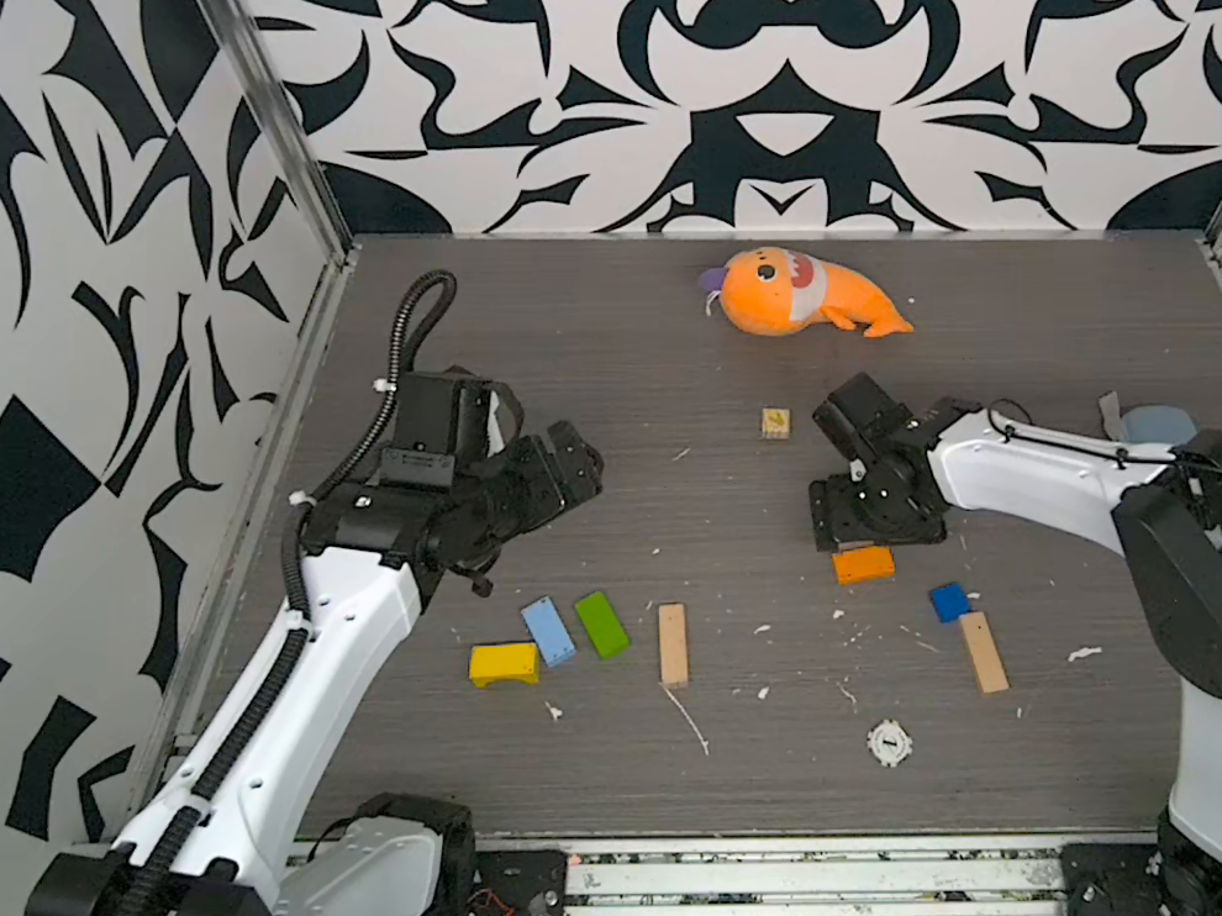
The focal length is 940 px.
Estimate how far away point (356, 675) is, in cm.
50.5
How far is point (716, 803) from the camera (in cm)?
80.6
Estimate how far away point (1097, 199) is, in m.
1.242
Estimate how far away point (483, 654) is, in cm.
86.9
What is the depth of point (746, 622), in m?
0.904
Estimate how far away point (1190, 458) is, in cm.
55.3
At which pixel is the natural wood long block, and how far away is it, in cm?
(984, 648), 87.7 cm
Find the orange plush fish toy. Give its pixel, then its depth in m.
(759, 291), 1.068 m
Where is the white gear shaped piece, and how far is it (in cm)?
(889, 741), 83.3 cm
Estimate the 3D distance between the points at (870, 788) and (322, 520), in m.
0.528
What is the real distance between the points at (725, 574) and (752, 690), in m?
0.115
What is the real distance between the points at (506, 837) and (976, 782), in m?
0.405
